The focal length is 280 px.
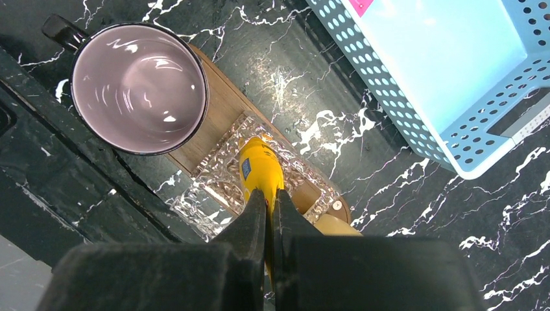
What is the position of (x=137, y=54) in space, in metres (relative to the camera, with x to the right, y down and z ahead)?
(-0.118, -0.089, 0.238)

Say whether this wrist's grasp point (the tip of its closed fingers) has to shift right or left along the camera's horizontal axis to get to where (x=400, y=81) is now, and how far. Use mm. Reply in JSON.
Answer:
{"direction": "right", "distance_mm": 113}

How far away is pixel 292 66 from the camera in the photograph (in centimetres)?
31.3

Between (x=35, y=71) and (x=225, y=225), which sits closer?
(x=225, y=225)

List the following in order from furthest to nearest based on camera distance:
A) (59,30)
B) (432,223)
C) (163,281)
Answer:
(432,223), (59,30), (163,281)

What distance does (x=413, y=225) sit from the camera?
383mm

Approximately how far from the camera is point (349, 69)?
12.78 inches

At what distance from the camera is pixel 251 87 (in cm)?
31.1

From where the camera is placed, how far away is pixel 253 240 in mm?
80

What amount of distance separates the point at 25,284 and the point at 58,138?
0.17 meters

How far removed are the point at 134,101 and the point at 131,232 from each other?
0.16 meters

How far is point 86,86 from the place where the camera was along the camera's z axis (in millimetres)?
192

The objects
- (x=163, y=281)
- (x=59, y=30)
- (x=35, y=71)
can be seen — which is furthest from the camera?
(x=35, y=71)

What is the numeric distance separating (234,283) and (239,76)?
287 millimetres

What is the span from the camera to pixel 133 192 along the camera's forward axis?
317mm

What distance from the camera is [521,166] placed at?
0.39 metres

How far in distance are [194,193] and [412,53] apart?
0.959ft

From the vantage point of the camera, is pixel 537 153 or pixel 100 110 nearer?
pixel 100 110

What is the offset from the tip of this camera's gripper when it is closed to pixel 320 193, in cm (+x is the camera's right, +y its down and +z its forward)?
(3.8, 1.0, 8.1)

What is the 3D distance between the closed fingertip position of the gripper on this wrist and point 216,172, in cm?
7.9

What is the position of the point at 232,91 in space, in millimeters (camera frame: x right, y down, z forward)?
(-43, -68, 283)

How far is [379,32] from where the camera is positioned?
31.8cm

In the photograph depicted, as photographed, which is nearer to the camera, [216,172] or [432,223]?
[216,172]

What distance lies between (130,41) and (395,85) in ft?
0.75

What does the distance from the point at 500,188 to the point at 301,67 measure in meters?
0.33

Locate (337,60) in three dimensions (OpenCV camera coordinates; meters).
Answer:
(0.071, -0.112, 0.320)

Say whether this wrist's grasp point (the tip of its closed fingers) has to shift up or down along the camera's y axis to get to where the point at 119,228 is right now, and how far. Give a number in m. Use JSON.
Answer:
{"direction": "down", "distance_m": 0.062}
